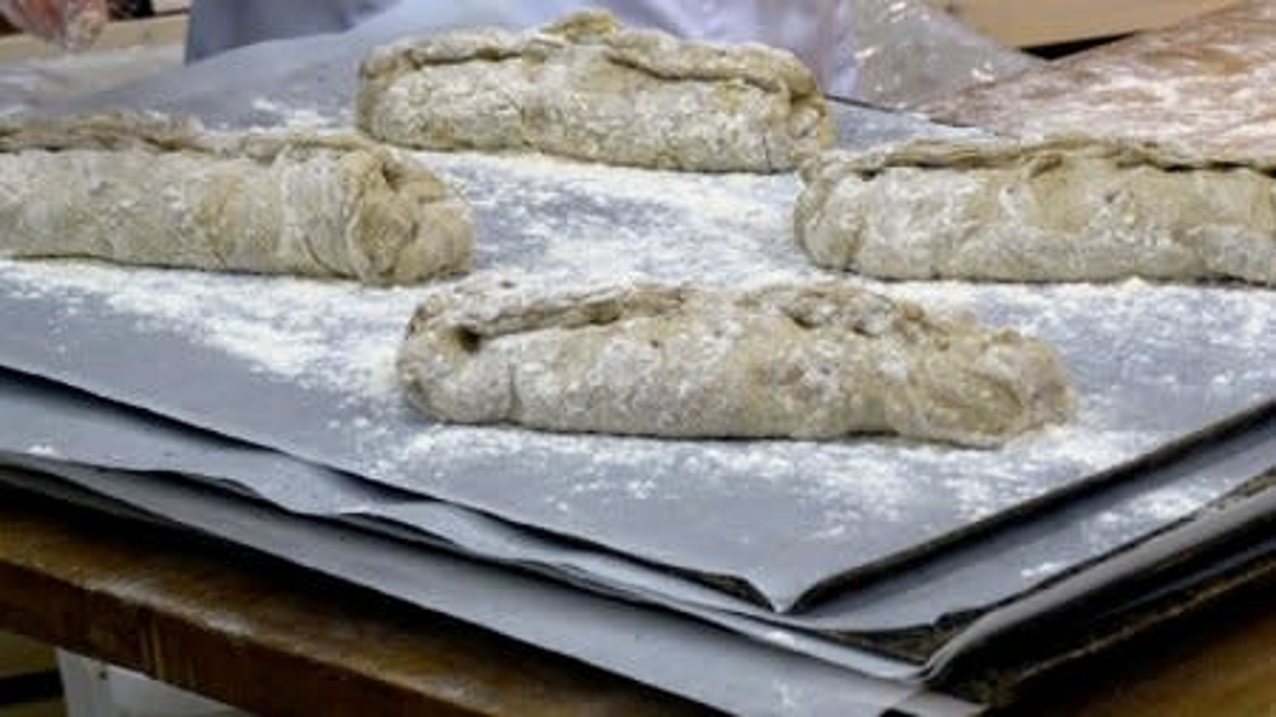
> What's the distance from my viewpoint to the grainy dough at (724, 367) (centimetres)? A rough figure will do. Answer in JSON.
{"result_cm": 165}
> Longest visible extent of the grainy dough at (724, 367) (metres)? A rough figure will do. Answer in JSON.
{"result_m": 0.28}
